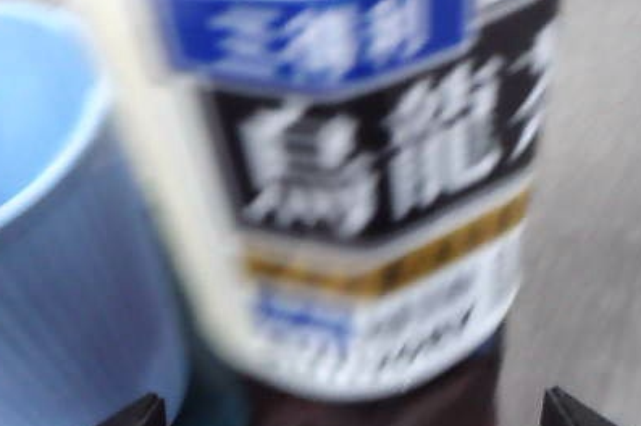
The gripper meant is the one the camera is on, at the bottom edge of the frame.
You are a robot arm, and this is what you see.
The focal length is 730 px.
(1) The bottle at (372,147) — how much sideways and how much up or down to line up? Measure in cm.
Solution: right by 0.1 cm and up by 5.4 cm
